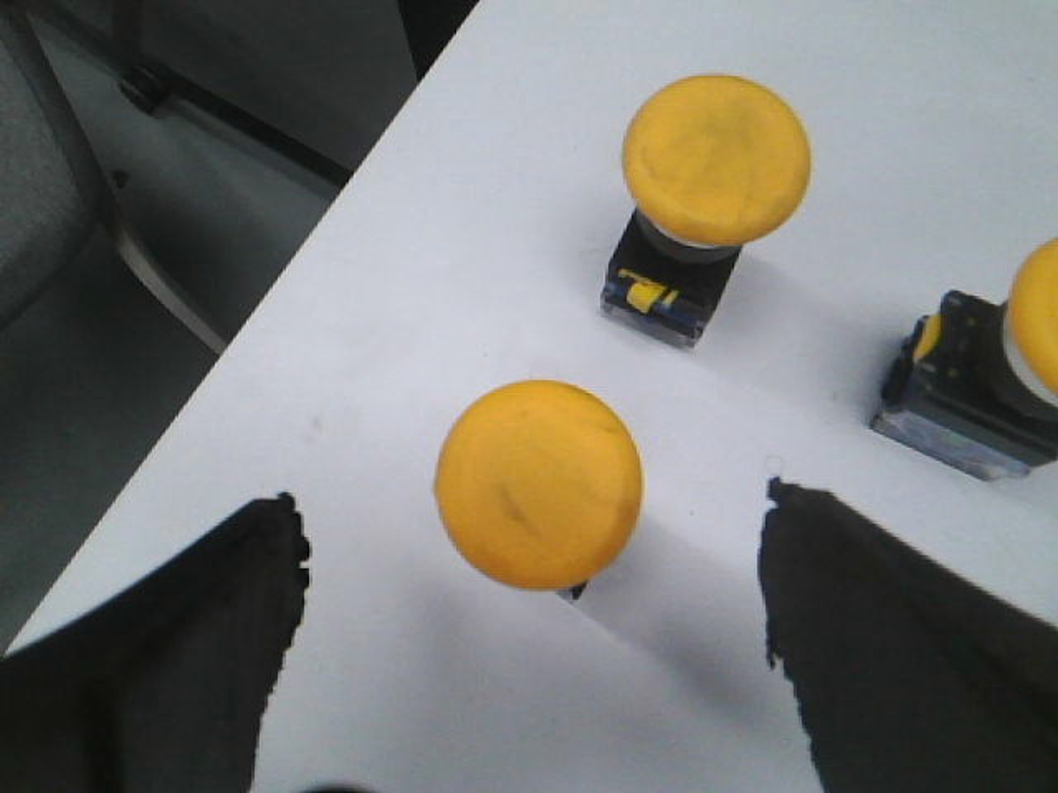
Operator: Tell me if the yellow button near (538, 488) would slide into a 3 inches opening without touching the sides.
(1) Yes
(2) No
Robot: (1) Yes
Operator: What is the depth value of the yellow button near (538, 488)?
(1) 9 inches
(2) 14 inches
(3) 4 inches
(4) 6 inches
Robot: (4) 6 inches
